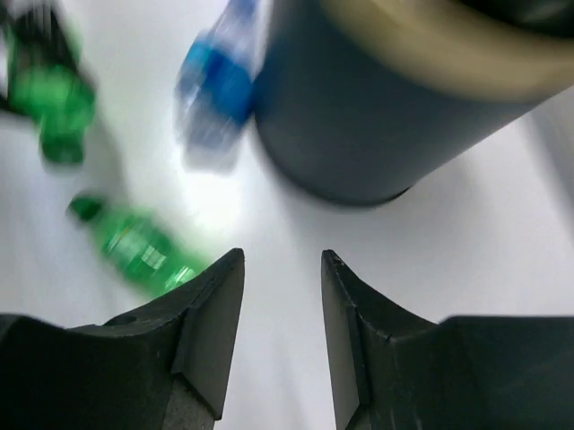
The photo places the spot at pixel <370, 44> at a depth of 7 inches.
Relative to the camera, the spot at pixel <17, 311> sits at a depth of 13 inches.
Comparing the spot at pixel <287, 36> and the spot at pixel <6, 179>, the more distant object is the spot at pixel <6, 179>.
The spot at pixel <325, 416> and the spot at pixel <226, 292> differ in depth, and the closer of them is the spot at pixel <226, 292>.
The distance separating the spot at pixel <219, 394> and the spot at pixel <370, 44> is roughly 7 inches.
